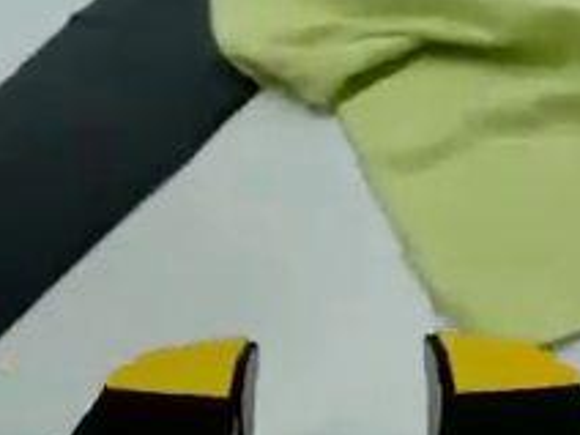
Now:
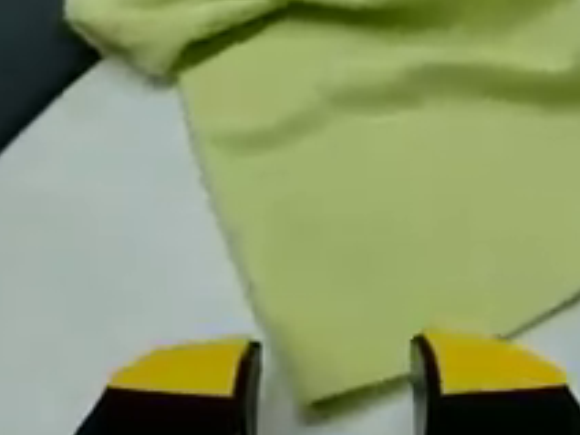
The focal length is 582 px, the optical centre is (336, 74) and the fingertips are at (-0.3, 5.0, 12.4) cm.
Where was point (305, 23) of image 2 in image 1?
[438, 59]
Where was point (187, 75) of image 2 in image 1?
[346, 105]
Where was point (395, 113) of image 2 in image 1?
[528, 136]
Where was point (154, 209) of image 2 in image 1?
[334, 220]
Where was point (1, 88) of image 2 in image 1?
[165, 114]
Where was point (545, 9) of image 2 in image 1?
out of view
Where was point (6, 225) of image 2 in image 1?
[192, 237]
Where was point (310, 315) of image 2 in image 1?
[480, 314]
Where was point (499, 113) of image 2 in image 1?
out of view
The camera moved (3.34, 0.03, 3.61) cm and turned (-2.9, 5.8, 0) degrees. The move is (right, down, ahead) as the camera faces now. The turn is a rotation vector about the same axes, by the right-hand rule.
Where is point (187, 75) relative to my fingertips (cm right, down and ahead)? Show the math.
In image 1: (346, 105)
Lens distortion: small
Without the rotation = (346, 105) rotated by (2.9, -5.8, 0) degrees = (287, 76)
Shift in x = 287 - 187 = 100 px
Pixels from centre = 287 - 336 = -49 px
Depth = (focal length · move right - pixels from centre · move ahead) / shift = (582 · 3.34 - (-49) · 3.61) / 100 = (1943.88 - (-176.89)) / 100 = 2120.77 / 100 = 21.2 cm
Right of the camera ≈ -5.6 cm
Down from the camera ≈ 0.0 cm
Offset = (right, down, depth) - fingertips = (-5.6, 0.0, 21.2) - (-0.3, 5.0, 12.4) = (-5.3, -5.0, 8.8) cm
Would the fingertips close on that exact spot? no
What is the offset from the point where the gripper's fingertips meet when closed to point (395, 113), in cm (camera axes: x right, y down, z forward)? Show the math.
In image 1: (528, 136)
Lens distortion: too large to triangulate
Depth by eye ≈ 19.1 cm
Right of the camera = (x - centre x) · depth / focal length = (395 - 336) · 19.1 / 582 = 1.9 cm
Down from the camera = (y - centre y) · depth / focal length = (113 - 74) · 19.1 / 582 = 1.3 cm
Offset = (right, down, depth) - fingertips = (1.9, 1.3, 19.1) - (-0.3, 5.0, 12.4) = (2.2, -3.7, 6.7) cm
Would the fingertips close on that exact spot? no
